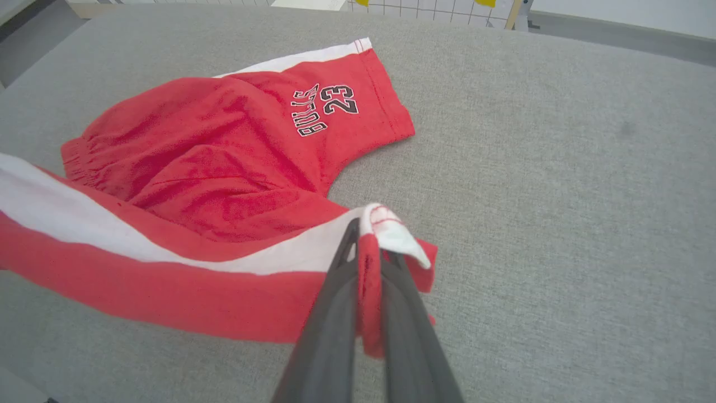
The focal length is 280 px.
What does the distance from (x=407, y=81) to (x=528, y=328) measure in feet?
0.758

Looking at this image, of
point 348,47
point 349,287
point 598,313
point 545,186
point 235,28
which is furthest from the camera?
point 235,28

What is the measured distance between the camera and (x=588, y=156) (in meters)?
0.217

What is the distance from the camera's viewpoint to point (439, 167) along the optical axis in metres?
0.221

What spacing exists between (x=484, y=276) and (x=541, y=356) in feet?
0.175

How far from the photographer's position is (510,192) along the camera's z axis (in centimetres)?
20.5

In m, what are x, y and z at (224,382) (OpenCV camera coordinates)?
(-0.085, 0.115, 0.172)

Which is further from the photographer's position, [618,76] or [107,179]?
[618,76]

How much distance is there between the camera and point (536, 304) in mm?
171

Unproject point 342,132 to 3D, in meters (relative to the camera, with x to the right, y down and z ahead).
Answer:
(-0.014, -0.059, 0.237)

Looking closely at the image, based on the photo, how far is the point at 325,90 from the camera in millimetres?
265

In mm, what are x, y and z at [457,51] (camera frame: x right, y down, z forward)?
(109, -164, 301)

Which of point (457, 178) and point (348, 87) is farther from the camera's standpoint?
point (348, 87)

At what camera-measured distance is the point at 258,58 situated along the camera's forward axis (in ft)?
1.025

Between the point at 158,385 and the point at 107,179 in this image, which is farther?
the point at 107,179

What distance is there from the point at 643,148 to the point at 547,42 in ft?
0.525

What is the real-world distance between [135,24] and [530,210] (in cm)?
56.2

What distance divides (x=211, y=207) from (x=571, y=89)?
337mm

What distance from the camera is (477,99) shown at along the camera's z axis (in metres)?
0.256

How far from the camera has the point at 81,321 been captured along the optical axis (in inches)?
7.73

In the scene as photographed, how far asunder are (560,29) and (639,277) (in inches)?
39.09

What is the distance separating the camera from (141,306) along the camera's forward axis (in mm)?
141

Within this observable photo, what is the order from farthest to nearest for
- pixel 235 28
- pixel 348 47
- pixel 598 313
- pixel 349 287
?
pixel 235 28 → pixel 348 47 → pixel 598 313 → pixel 349 287
